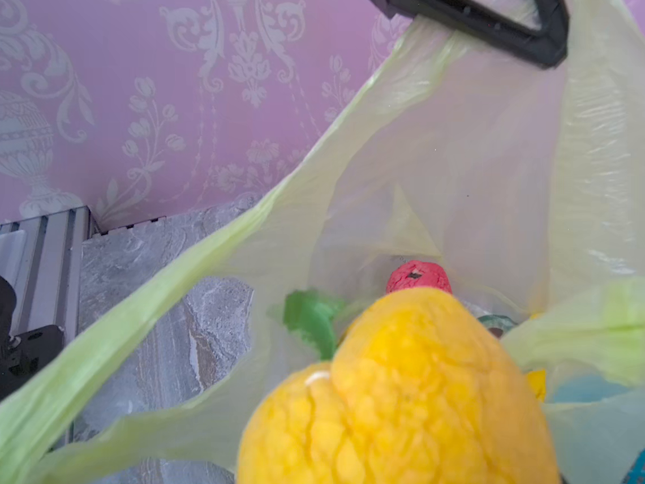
Could you tell me how far apart point (296, 18) and point (351, 30) really are? Answer: In the real scene, point (296, 18) and point (351, 30) are separated by 8.6cm, point to point.
Point (481, 434) is it farther from camera than point (177, 463)? Return a boolean. Answer: false
How far back from the lens is point (8, 125)? Answer: In camera coordinates, point (8, 125) has a depth of 51.9cm.
